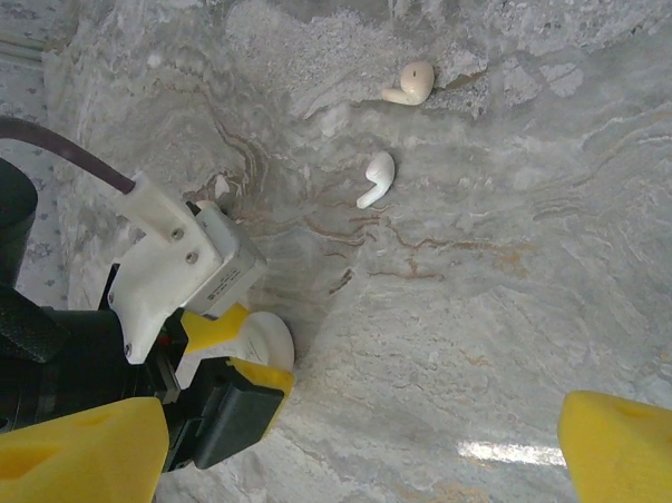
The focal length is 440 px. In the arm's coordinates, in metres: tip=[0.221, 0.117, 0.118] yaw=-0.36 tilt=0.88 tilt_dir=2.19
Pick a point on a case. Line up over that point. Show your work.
Case: pixel (265, 339)
Going straight down, the gripper lands at: (555, 338)
Offset right in the image ≈ -0.174 m
Offset up in the image ≈ -0.020 m
Image right, in the arm's axes = (cos(yaw), sin(yaw)) = (cos(-0.36), sin(-0.36)) = (0.936, -0.352)
Image up, in the arm's axes = (-sin(yaw), cos(yaw)) = (0.352, 0.936)
Move = offset right * image right + offset up * image up = -0.174 * (0.936, -0.352) + (-0.020) * (0.352, 0.936) = (-0.170, 0.043) m
New position = tip + move = (0.221, 0.117) + (-0.170, 0.043) = (0.051, 0.160) m
Length of the move = sqrt((-0.170)^2 + 0.043^2) = 0.175 m
Lined up before the move (within 0.02 m)? 0.175 >= 0.02, so no
